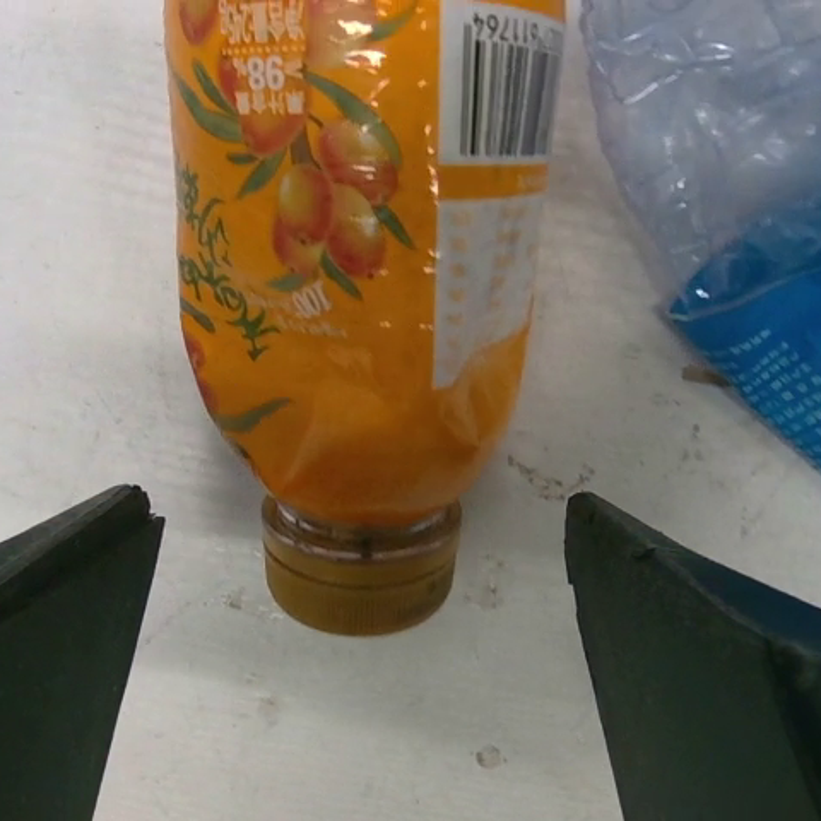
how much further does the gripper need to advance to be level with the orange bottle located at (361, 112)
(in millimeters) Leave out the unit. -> 8
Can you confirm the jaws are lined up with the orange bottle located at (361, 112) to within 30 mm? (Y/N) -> N.
